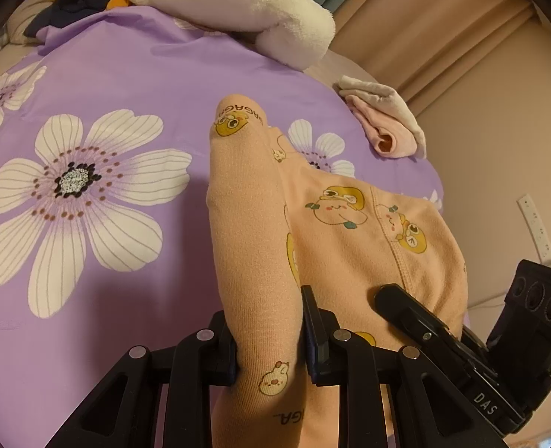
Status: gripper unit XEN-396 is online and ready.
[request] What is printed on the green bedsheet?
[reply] The bedsheet is purple rather than green, and it is printed with large white flowers.
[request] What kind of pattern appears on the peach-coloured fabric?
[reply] The peach-coloured fabric is printed with small cartoon characters, some of them with yellow details.
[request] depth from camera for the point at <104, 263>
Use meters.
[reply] About 0.148m.
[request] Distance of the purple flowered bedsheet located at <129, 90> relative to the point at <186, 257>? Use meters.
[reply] About 0.265m.
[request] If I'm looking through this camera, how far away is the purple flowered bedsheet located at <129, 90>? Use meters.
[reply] About 0.241m.
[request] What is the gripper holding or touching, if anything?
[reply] A peach-coloured printed cloth
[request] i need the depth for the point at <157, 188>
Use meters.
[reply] About 0.210m.
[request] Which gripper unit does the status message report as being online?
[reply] The status message reports that gripper unit XEN-396 is online.
